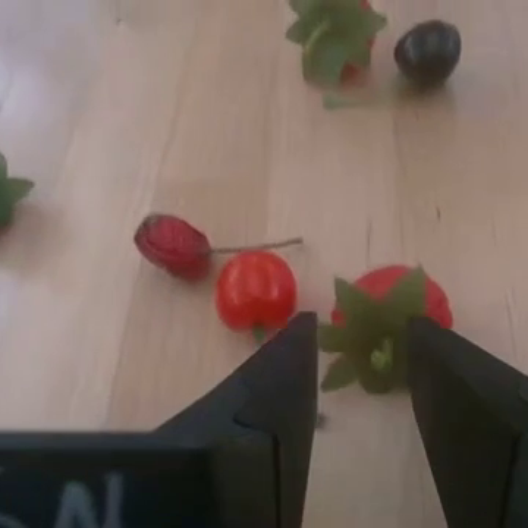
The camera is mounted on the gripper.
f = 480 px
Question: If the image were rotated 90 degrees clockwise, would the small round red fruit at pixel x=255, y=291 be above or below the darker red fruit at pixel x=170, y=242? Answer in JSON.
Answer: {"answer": "below"}

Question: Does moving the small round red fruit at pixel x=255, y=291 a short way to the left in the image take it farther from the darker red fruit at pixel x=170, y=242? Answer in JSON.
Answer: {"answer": "no"}

